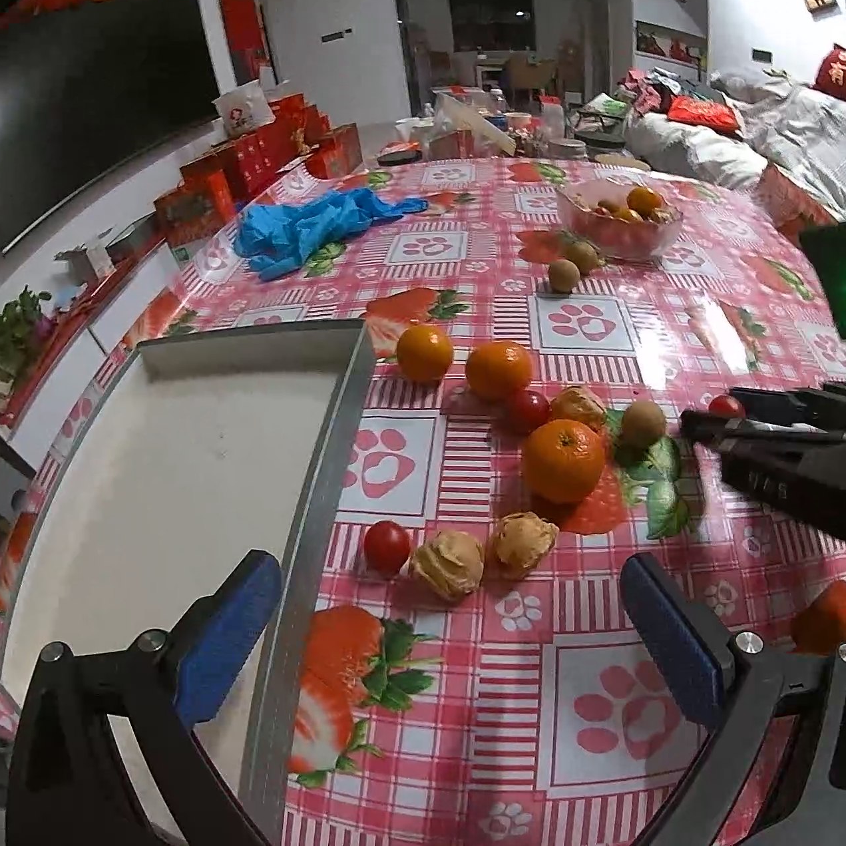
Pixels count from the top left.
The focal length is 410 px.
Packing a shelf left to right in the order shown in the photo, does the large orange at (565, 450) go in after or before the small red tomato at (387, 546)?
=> after
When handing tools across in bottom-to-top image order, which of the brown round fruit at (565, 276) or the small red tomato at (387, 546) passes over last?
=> the brown round fruit
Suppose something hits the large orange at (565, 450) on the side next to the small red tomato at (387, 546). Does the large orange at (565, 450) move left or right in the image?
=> right
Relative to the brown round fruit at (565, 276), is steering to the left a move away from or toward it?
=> away from
